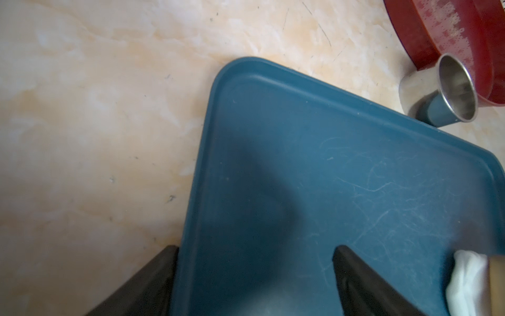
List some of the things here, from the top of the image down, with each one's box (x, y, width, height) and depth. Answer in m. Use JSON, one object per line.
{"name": "stainless steel cup", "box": [399, 53, 79, 74], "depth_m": 0.168}
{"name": "blue plastic tray", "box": [171, 58, 334, 258], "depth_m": 0.127}

